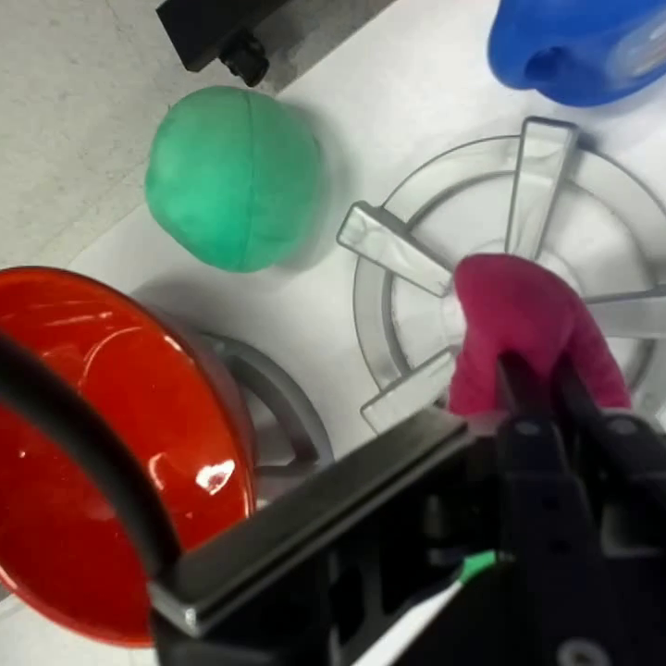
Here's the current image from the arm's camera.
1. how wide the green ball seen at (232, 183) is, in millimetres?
around 60 mm
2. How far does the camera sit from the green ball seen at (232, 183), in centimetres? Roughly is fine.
around 23 cm
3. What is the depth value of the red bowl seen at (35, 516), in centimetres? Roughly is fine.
around 31 cm
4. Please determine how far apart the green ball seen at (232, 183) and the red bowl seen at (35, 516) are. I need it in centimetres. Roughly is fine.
around 19 cm
